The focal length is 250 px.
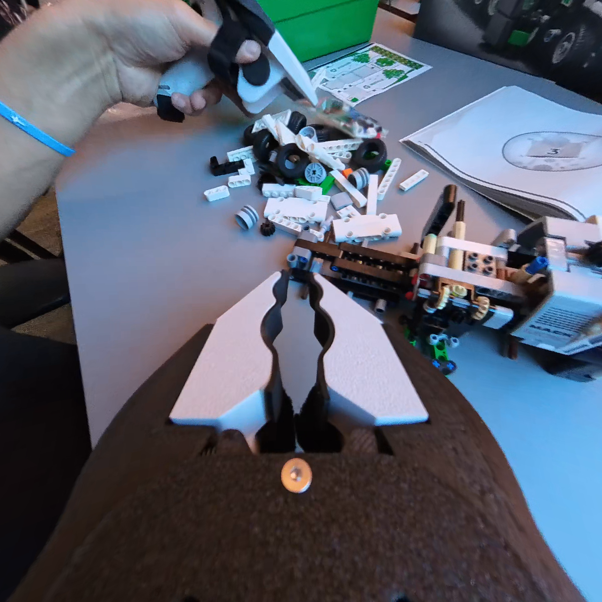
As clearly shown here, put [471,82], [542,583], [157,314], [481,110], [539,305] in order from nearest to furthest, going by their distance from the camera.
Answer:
[542,583] → [539,305] → [157,314] → [481,110] → [471,82]

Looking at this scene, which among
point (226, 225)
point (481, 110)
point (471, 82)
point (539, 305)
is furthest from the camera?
point (471, 82)

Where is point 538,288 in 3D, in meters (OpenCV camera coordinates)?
(0.125, -0.007, 0.133)

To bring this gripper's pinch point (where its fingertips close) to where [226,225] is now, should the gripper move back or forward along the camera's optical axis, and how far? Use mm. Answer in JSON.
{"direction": "forward", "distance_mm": 86}

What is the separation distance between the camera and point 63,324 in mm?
1033

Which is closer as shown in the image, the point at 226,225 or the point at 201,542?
the point at 201,542

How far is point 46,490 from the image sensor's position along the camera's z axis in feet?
0.47

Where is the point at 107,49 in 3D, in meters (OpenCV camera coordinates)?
(-0.159, -0.206, 0.207)

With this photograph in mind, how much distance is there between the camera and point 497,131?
0.27m

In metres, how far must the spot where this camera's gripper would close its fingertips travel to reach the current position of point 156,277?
0.14

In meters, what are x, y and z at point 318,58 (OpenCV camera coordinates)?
(0.026, -0.367, 0.383)

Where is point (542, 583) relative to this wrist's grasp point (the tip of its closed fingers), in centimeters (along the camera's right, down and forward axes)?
(3.9, 6.0, -11.2)

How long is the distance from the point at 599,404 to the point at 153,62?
1.376 ft

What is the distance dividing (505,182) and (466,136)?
80mm

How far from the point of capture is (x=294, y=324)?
0.19 meters

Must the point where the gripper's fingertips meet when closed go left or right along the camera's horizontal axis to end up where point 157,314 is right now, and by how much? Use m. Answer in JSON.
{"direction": "left", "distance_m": 0.112}

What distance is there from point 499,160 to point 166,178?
34.3cm

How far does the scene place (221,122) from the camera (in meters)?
0.32

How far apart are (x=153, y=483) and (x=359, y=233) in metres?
0.21

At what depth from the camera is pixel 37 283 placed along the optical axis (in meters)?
0.28

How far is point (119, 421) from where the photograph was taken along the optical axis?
0.06 metres

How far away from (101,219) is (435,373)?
1.030 ft

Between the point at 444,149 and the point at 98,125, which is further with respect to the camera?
the point at 98,125

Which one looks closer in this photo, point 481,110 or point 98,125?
point 481,110

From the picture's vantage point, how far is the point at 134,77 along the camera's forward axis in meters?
0.23

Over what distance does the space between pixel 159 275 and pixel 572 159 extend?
380 mm

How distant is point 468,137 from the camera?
0.878ft
